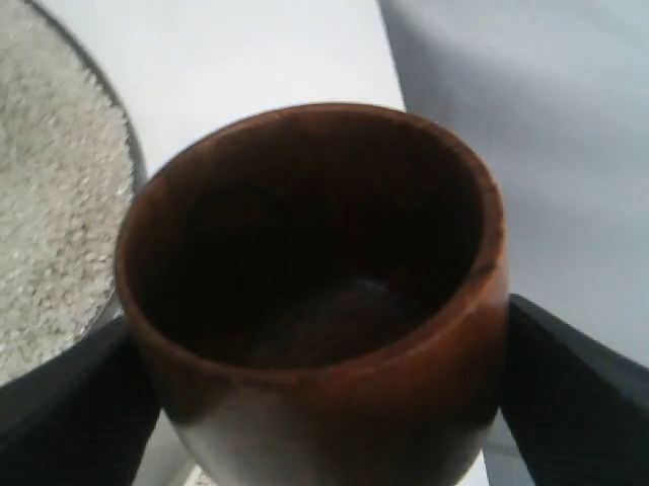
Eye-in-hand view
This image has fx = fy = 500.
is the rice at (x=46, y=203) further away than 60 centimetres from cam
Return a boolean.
false

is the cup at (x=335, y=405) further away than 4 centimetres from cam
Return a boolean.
true

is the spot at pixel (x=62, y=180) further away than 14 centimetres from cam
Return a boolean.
true

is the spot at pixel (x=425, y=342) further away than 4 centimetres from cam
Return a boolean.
true

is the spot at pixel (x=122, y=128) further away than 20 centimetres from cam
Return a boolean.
true

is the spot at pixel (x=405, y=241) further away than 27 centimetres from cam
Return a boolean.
false

